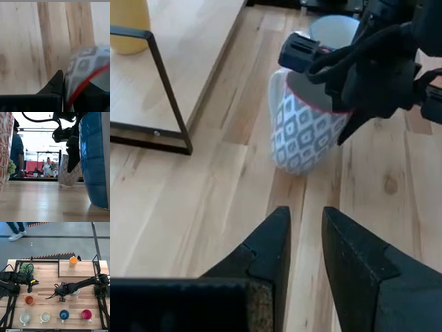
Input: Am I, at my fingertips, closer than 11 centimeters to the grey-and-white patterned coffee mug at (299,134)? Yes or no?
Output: no
